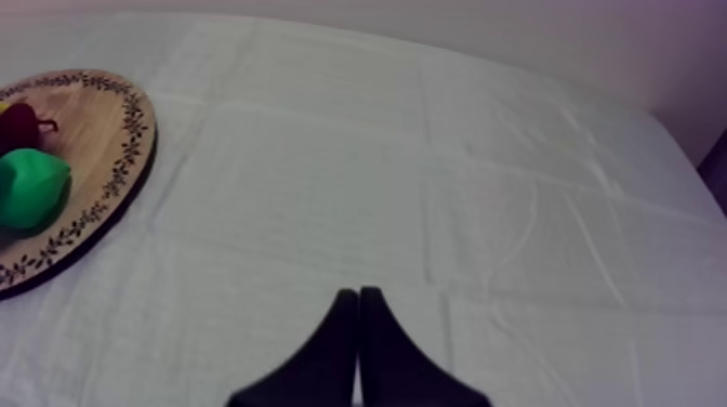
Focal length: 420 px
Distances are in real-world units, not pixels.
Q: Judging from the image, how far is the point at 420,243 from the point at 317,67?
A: 27.2 centimeters.
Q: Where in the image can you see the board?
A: 96,141
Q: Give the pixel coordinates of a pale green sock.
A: No pale green sock visible.
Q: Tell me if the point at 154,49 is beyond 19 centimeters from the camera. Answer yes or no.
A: Yes.
